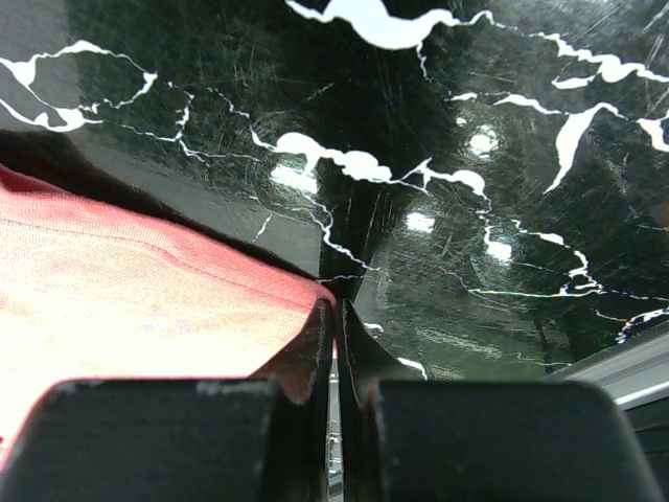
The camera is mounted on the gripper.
How far away from the viewer does the spot at column 553, row 358 sit? Use a full sentence.
The camera is separated from the spot at column 553, row 358 by 6.6 inches.
Estimate the distance between the camera and the spot at column 598, row 309. Use a full sentence.
Looking through the camera, the spot at column 598, row 309 is about 5.4 inches away.
At what distance from the camera does the spot at column 274, row 88 appear? Use a full sentence.
Looking through the camera, the spot at column 274, row 88 is about 3.4 inches away.
So how far away from us is the spot at column 511, row 53 in this picture? Use a full sentence.
The spot at column 511, row 53 lies at roughly 3.0 inches from the camera.
Depth estimate for the spot at column 203, row 295, please. Use a full sentence.
As far as I can tell, the spot at column 203, row 295 is 5.9 inches from the camera.
Tell me how far into the scene the spot at column 523, row 145 sits, measured from the camera. Use a full sentence.
The depth at the spot at column 523, row 145 is 3.6 inches.
What's the camera depth reading for the spot at column 194, row 205? Use a full sentence.
From the lens, the spot at column 194, row 205 is about 4.6 inches away.
